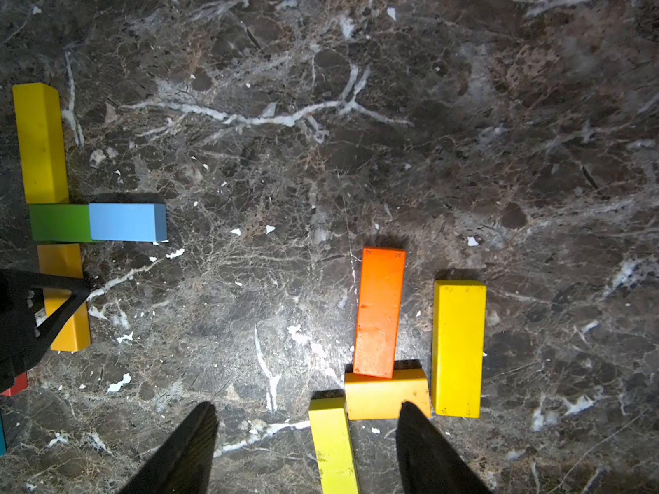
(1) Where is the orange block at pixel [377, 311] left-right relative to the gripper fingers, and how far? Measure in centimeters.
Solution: 5.2 centimeters right.
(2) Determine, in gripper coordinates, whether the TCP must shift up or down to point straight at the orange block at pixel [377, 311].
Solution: Down.
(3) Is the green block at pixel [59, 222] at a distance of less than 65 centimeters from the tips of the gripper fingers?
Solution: Yep.
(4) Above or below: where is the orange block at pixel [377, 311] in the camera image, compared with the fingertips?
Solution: Above.
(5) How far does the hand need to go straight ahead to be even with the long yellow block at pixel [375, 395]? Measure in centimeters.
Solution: 7.9 centimeters.
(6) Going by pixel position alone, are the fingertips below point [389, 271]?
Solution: Yep.
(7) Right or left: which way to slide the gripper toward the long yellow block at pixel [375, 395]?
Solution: Right.
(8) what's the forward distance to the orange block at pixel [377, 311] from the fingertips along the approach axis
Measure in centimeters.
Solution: 9.9 centimeters.
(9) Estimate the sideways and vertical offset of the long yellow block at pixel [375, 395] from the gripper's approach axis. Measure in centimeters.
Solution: 5.2 centimeters right, 9.4 centimeters down.
